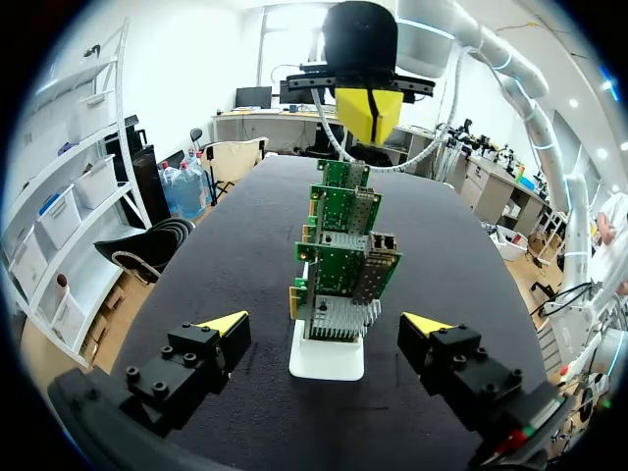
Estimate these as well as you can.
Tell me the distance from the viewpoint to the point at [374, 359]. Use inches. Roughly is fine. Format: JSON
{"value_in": 8}

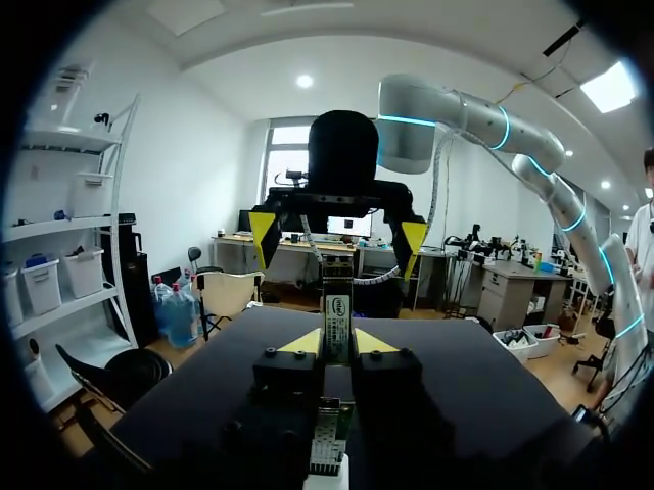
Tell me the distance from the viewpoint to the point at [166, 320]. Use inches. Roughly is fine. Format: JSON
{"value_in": 48}

